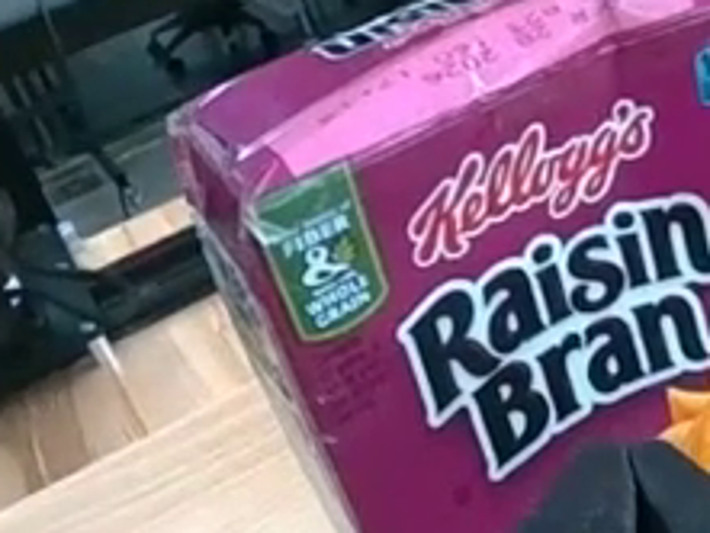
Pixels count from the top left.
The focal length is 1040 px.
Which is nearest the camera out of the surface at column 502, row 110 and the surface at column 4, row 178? surface at column 502, row 110
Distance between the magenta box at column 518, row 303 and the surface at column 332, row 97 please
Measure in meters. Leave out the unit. 0.034
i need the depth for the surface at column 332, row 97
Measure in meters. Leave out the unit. 0.124
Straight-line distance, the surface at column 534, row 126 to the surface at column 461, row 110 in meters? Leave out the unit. 0.009
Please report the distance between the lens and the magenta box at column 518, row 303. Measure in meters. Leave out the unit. 0.130
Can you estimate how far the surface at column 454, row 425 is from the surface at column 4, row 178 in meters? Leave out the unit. 0.927
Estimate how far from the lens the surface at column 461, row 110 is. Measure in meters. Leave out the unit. 0.119
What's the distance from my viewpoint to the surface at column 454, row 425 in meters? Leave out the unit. 0.134
